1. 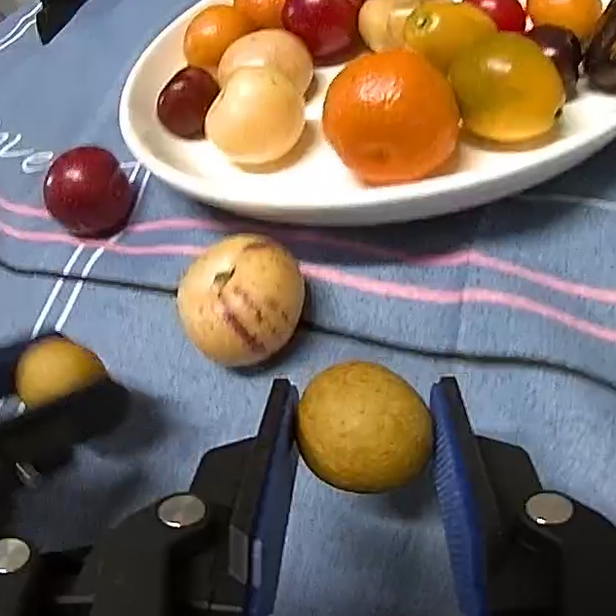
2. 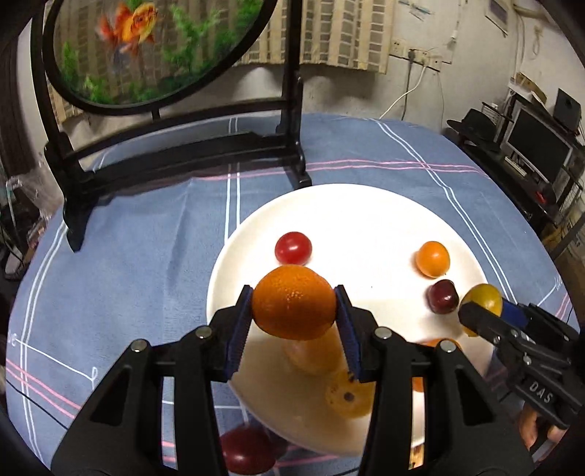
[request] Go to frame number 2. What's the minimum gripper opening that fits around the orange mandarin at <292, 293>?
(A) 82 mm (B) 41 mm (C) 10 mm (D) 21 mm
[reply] B
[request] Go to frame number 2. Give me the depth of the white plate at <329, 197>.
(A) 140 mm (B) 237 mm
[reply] B
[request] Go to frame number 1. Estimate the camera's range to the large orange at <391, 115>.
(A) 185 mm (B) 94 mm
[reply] A
